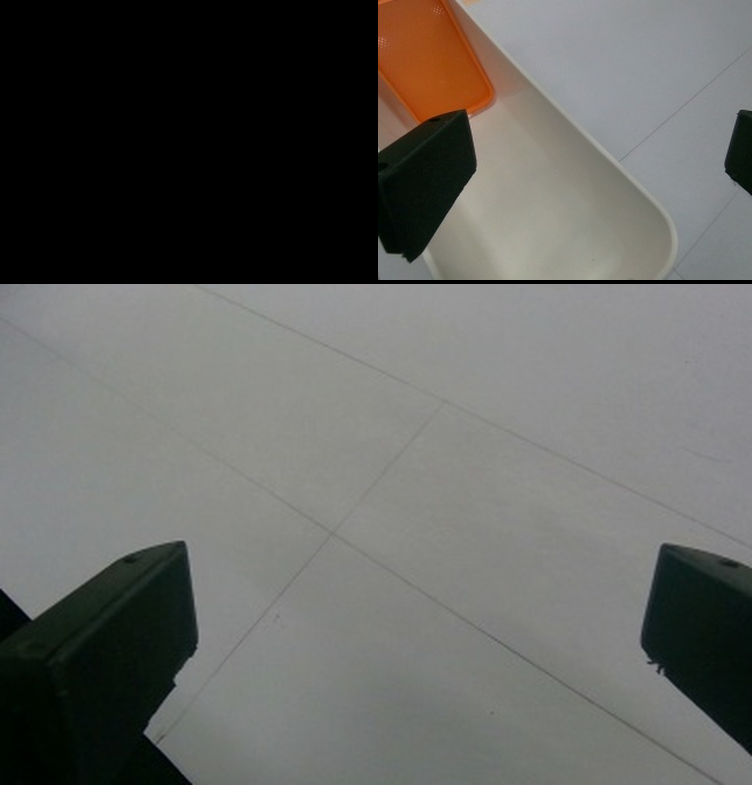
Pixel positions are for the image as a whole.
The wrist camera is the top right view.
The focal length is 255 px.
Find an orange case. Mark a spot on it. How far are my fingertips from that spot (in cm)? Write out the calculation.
Where the fingertips would meet: pixel (594, 129), depth ≈ 10.8 cm
Orange case: pixel (418, 59), depth ≈ 21.6 cm
Forward = object depth - fingertip depth = 21.6 - 10.8 = 10.8 cm
Right of the fingertips ≈ -14.6 cm
Down from the fingertips ≈ -6.4 cm
Straight-line distance = √(forward² + right² + down²) = √(10.8² + (-14.6)² + (-6.4)²) = 19.3 cm
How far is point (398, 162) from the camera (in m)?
0.057
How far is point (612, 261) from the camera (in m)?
0.194
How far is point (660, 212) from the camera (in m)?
0.122
